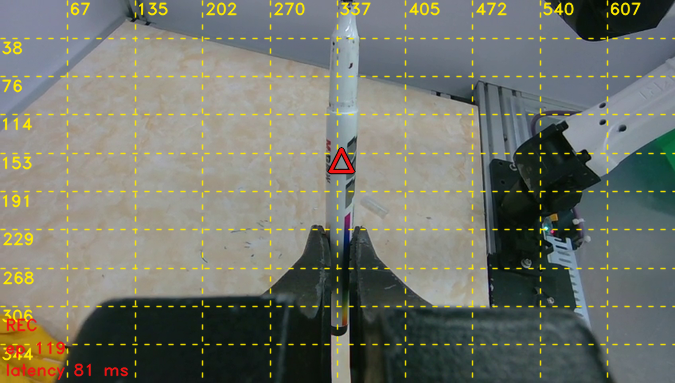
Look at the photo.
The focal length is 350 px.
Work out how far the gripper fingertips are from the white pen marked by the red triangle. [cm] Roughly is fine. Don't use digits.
five centimetres
